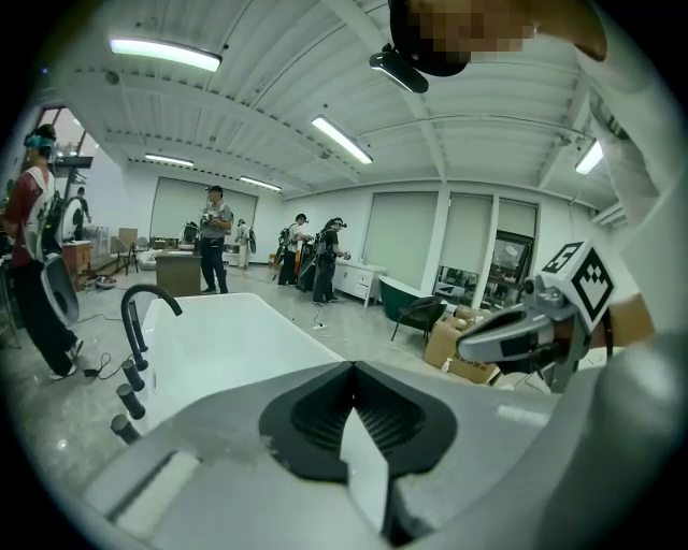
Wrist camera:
the point at column 409, row 176 vs the point at column 210, row 259 farther: the point at column 409, row 176
the point at column 452, row 329–the point at column 417, row 237 distance: 2.14 metres
direct distance the point at column 317, row 316–the point at column 409, row 176: 3.02 metres
depth of the point at column 294, row 349: 0.78 metres
depth to the point at column 317, row 316: 2.35 metres
farther from camera (the point at column 452, row 329 vs the point at column 352, row 284): the point at column 352, row 284
measured distance the point at column 294, row 349 to the point at column 352, row 284: 2.57 metres
the point at column 417, row 237 depth (from camera): 3.04 metres
